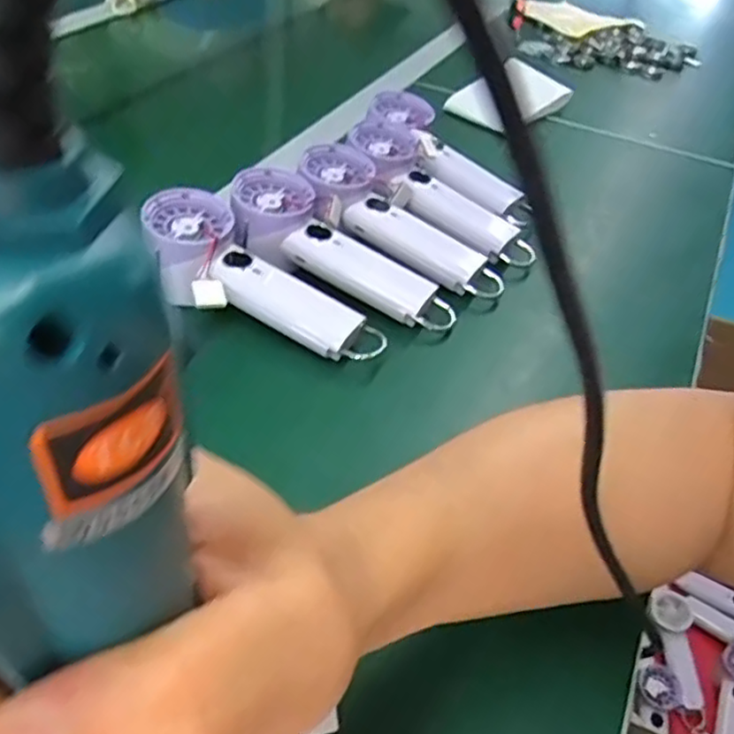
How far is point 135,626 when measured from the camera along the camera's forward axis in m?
0.11

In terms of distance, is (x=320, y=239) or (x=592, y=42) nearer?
(x=320, y=239)

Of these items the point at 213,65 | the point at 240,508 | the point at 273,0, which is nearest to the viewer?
the point at 240,508

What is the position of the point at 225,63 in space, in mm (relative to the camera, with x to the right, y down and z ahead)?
(-325, -695, 1563)

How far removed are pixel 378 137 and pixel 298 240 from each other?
168 millimetres

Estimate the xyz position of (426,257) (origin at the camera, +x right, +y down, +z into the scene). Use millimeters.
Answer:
(48, -88, 548)

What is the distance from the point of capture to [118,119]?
1.49 m

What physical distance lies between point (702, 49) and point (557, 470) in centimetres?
104.9

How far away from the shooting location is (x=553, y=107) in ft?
2.90

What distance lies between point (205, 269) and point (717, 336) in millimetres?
851

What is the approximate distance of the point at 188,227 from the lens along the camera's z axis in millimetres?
484

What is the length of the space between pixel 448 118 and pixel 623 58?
364mm

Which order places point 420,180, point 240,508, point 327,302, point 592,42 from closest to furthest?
point 240,508 < point 327,302 < point 420,180 < point 592,42

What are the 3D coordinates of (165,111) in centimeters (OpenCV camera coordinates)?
(-46.7, -59.2, 158.4)

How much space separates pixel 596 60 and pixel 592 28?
3.34 inches

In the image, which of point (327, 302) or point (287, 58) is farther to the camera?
point (287, 58)

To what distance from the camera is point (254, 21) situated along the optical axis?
145.4cm

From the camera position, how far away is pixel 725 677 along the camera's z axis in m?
1.06

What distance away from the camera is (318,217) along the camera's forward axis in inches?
21.23

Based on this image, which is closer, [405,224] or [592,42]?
[405,224]

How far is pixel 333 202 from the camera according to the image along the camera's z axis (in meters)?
0.53

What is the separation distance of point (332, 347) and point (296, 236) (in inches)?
3.77

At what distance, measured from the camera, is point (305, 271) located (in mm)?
525
